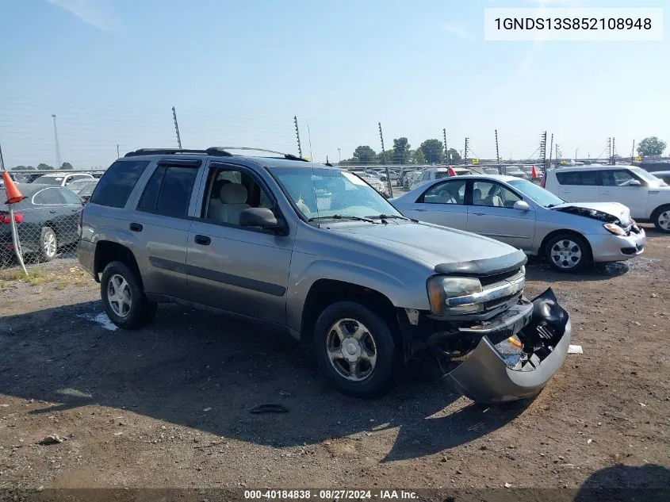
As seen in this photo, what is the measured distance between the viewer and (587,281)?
840 centimetres

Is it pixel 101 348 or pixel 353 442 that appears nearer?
pixel 353 442

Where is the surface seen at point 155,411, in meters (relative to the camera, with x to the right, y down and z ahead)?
(-1.34, 1.20, 4.21)

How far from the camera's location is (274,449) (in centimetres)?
362

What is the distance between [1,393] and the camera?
460 centimetres

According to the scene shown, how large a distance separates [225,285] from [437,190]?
20.0ft

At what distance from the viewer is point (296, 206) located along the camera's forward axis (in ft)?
15.7

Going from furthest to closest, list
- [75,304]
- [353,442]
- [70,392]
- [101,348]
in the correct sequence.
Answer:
[75,304] > [101,348] > [70,392] > [353,442]

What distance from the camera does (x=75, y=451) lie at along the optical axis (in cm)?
363

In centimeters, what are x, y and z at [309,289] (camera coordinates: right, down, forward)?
(-20, 30, 446)

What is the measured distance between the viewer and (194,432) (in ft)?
12.6

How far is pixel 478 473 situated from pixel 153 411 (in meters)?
2.39

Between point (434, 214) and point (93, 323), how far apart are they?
6.00 m

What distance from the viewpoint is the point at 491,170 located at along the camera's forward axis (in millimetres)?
26438

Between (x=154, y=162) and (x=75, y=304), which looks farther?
(x=75, y=304)

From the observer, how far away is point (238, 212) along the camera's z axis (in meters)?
5.25

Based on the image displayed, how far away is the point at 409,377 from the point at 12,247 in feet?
25.5

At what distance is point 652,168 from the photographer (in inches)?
1539

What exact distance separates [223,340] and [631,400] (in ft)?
12.3

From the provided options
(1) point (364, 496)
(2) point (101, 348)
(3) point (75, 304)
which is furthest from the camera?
(3) point (75, 304)

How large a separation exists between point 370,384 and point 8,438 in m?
2.53

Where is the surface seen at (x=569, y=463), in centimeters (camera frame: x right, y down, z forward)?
(143, 129, 342)

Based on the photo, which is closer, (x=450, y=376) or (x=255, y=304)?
(x=450, y=376)
